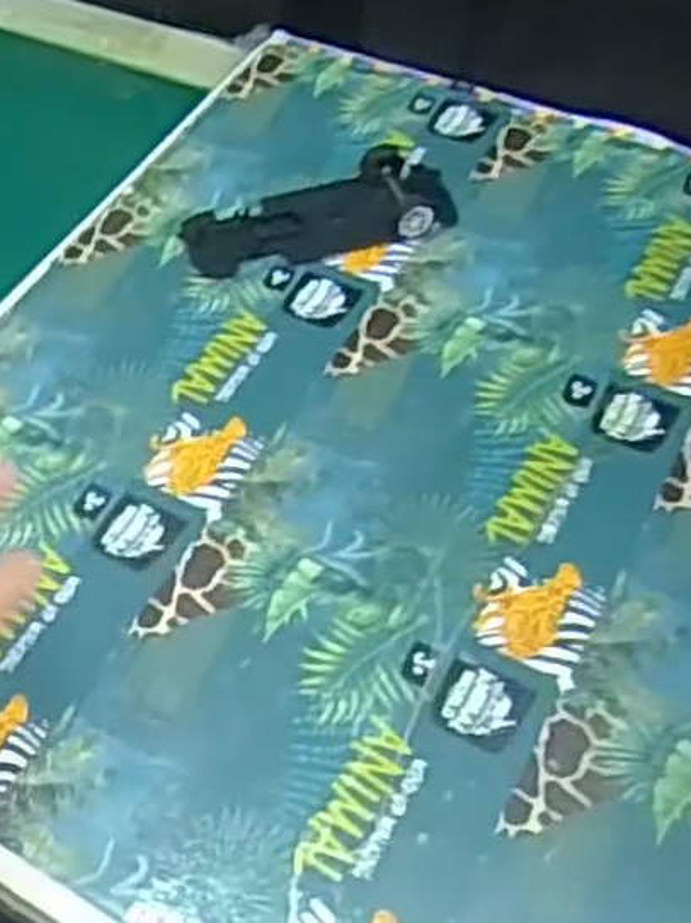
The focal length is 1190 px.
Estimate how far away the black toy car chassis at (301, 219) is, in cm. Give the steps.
Edges: (183, 245), (443, 180)
Physical size ≈ 12.2 cm
Size in the image = √((443 - 183)² + (245 - 180)²) = 268 px
Distance from the camera = focal length × physical size / size in the image = 1190 × 12.2 / 268 = 54.2 cm
